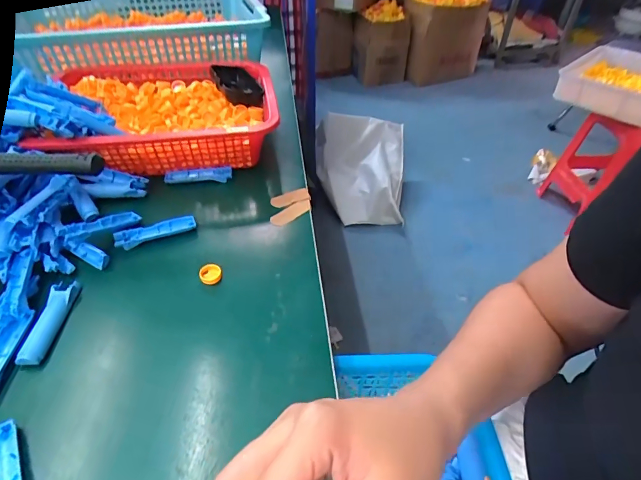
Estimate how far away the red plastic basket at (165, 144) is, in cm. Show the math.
Opposite edges: (27, 138), (274, 130)
True span ≈ 30.9 cm
Apparent span = √((274 − 27)² + (138 − 130)²) = 247 px
Focal length ≈ 390 px
Distance = focal length × true span / apparent span = 390 × 30.9 / 247 = 48.8 cm
